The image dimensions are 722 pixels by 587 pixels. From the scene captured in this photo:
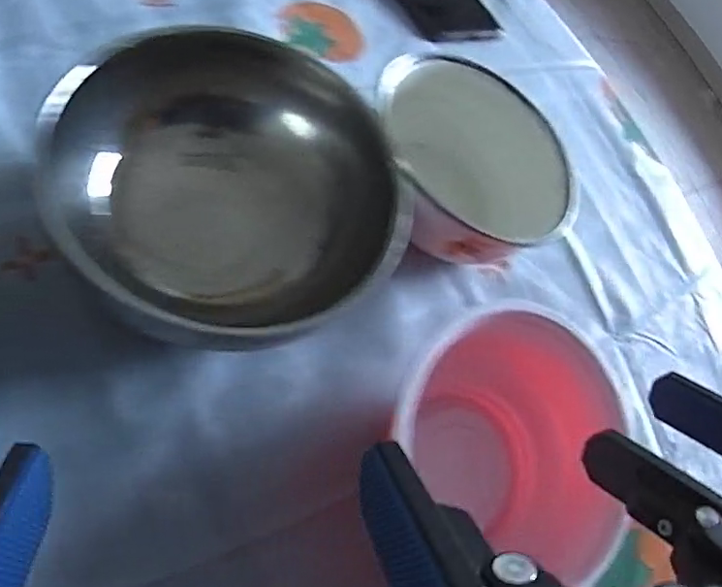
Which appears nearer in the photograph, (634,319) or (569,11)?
(634,319)

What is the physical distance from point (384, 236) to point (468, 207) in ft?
0.39

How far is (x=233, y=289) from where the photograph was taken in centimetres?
21.0

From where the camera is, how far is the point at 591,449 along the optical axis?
6.65 inches

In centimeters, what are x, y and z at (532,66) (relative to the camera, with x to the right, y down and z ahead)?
(13.2, -16.1, 39.9)

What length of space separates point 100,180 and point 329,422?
0.13m

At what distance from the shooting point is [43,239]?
211mm

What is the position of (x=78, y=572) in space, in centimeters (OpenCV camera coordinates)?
(-9.2, 9.8, 17.1)

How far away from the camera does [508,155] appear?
30.5 cm

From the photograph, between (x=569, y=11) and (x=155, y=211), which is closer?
(x=155, y=211)

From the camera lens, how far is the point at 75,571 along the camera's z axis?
0.17 meters

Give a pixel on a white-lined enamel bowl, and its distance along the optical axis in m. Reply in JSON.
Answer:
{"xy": [478, 163], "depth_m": 0.317}

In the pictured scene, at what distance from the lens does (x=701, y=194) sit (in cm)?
210.3

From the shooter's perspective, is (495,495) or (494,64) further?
(494,64)

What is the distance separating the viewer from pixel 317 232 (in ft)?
0.73

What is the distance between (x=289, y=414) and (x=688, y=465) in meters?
0.26

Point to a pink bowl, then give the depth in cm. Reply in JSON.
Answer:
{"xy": [512, 435], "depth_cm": 25.4}

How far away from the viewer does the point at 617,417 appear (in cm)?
22.3

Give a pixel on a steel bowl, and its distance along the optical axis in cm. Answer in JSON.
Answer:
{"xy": [221, 182], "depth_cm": 22.2}

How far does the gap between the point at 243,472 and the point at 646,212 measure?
1.078 feet
